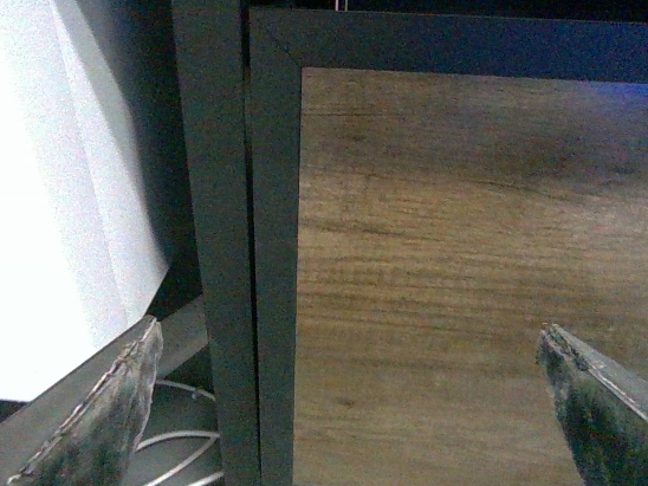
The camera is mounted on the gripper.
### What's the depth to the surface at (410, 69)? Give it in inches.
9.3 in

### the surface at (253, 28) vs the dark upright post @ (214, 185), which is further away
The dark upright post @ (214, 185)

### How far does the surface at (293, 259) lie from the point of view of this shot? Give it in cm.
31.4 cm

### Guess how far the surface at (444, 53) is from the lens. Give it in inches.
9.1 in

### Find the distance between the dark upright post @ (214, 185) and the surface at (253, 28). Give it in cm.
9.2 cm

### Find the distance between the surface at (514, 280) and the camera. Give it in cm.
32.1 cm

